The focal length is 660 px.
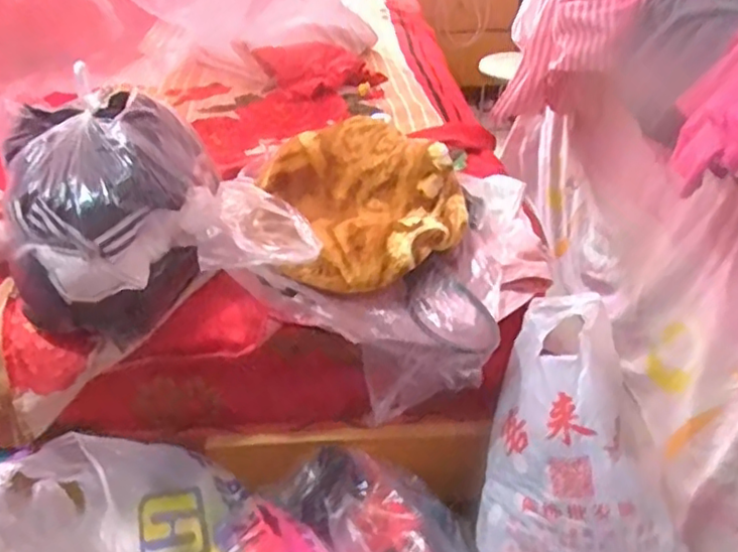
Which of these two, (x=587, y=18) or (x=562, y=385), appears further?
(x=587, y=18)

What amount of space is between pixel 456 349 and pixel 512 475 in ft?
0.559

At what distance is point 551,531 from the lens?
71.6 cm

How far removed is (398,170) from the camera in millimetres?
822

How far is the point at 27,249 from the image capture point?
68.1cm

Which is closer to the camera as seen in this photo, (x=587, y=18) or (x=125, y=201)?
(x=125, y=201)

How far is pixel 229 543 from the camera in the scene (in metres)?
0.666

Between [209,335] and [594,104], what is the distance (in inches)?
37.82

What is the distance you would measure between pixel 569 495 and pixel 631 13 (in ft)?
2.963

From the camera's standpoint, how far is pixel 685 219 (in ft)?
3.370

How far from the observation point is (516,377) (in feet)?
2.512

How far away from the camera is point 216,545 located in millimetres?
666

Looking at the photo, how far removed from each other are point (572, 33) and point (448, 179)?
0.621 m

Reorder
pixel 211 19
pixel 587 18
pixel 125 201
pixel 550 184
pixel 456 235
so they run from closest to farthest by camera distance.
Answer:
pixel 125 201
pixel 456 235
pixel 587 18
pixel 211 19
pixel 550 184

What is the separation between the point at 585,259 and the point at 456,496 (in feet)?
2.245

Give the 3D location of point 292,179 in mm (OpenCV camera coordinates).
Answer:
(-98, -123, 840)

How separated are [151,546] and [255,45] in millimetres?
978

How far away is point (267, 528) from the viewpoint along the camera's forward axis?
0.672 meters

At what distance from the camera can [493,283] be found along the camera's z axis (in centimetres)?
76.8

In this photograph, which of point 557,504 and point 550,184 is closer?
point 557,504

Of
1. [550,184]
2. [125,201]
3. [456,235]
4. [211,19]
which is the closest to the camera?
[125,201]

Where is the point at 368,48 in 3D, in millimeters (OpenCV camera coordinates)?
(-1, -516, 1487)

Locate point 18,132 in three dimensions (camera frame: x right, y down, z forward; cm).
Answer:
(-38.6, -15.8, 72.2)
